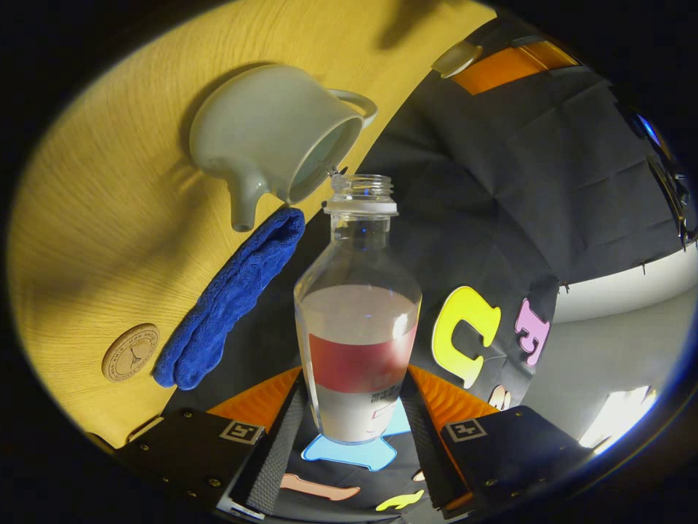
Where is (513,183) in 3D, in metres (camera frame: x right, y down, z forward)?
(0.507, -0.282, 0.557)

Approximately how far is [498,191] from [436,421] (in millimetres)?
767

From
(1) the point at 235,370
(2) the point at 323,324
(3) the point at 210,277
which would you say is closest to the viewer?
(2) the point at 323,324

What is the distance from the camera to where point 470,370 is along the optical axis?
0.653 m

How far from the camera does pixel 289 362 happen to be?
1.601 feet

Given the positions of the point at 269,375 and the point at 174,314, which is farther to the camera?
the point at 269,375

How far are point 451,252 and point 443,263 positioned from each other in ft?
0.172

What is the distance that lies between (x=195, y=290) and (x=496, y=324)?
93.5cm

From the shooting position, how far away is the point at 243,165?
0.271 ft

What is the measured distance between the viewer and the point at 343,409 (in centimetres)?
10.0

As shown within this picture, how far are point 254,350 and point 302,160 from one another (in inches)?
20.41

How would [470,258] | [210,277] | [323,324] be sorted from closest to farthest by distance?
[323,324], [210,277], [470,258]

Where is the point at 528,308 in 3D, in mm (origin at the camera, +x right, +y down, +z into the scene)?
(877, 248, 878)

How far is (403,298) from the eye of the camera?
0.300 feet

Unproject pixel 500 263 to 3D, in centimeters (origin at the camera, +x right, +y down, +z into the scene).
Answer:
(62.1, 0.4, 82.1)

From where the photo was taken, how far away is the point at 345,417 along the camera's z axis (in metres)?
0.103

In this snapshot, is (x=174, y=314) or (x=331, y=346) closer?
(x=331, y=346)

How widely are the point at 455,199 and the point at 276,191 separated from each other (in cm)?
63.5

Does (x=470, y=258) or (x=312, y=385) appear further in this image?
(x=470, y=258)

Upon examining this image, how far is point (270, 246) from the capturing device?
1.059ft

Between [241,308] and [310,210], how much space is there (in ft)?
1.133

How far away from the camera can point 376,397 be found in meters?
0.097

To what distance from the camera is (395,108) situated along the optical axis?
1.647ft
